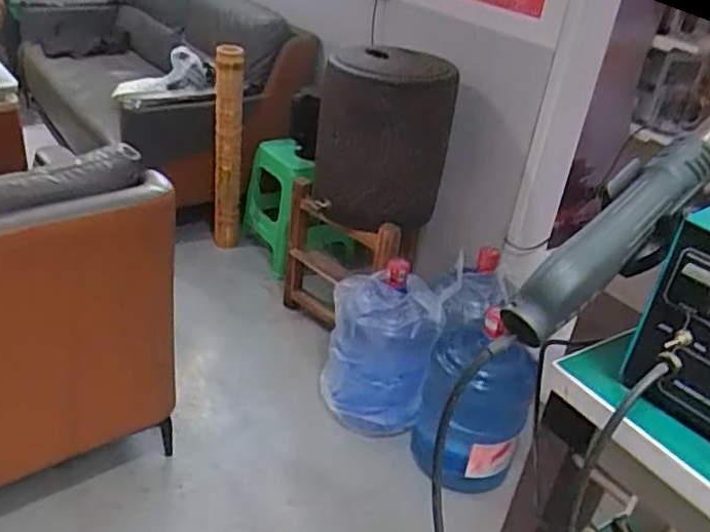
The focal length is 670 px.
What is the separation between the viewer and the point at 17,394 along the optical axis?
1464mm

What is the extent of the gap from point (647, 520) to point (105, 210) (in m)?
1.012

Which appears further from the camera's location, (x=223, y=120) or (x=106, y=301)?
(x=223, y=120)

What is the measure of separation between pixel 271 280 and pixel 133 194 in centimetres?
117.5

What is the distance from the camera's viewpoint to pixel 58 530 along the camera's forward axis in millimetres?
1499

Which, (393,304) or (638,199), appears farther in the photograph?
(393,304)

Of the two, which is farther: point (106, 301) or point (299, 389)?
point (299, 389)

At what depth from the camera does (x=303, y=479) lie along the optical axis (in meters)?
1.696

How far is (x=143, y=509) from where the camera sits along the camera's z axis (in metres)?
1.584

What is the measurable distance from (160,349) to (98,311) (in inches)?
6.94

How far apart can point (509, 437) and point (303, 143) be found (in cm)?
118.1

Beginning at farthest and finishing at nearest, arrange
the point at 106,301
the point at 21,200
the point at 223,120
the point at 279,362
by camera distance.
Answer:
the point at 223,120 > the point at 279,362 > the point at 106,301 > the point at 21,200

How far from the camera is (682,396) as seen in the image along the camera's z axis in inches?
17.27

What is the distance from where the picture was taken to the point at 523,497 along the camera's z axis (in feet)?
3.284

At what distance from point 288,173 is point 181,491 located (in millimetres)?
1179

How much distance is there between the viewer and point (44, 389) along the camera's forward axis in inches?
58.22

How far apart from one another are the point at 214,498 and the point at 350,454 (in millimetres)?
376

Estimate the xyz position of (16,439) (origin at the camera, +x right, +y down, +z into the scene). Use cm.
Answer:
(-78.1, 40.0, 150.2)

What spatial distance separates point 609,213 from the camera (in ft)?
1.456

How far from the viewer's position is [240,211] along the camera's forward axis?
8.521ft

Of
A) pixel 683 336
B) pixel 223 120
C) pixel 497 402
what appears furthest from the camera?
pixel 223 120

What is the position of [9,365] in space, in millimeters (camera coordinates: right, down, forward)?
(-753, 216, 1418)

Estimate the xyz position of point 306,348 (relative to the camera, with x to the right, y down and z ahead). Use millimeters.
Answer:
(-155, 264, 2122)
